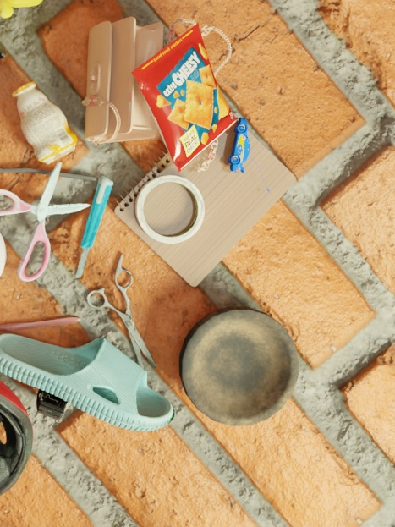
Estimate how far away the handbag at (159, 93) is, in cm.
105.9
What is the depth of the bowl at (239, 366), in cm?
107.5
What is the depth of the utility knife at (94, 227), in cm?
108.4
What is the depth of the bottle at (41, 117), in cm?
104.8
